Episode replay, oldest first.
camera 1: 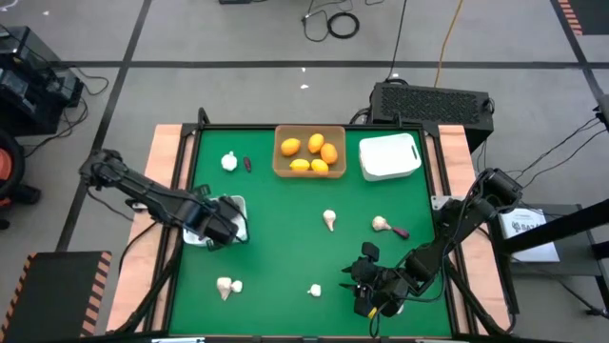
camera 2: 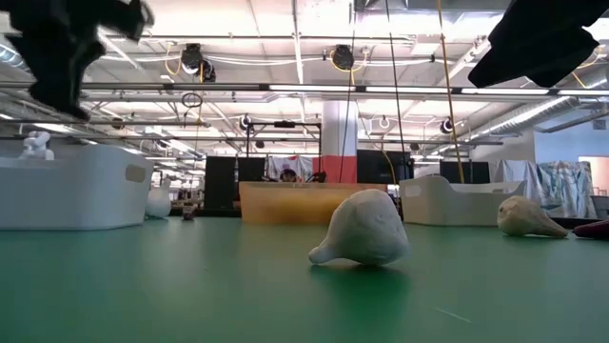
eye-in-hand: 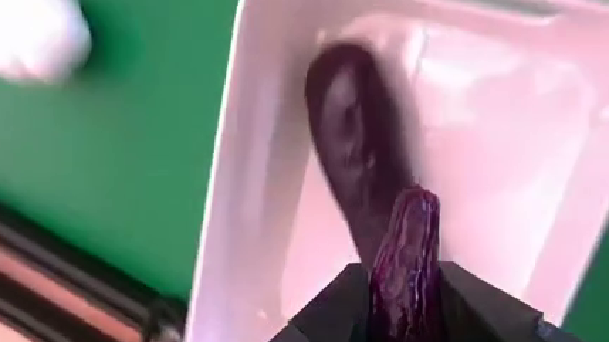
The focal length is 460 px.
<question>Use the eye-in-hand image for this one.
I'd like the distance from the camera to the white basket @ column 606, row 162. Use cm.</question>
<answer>18.6 cm, roughly.</answer>
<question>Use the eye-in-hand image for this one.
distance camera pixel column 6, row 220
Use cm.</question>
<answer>It's roughly 32.5 cm from the lens.</answer>
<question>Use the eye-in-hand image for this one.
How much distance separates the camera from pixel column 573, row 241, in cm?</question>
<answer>It's about 19.8 cm away.</answer>
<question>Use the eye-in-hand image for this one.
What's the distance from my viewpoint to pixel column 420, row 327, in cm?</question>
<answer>Somewhere near 8.6 cm.</answer>
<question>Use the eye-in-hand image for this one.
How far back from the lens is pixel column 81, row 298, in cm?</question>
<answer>Close to 30.9 cm.</answer>
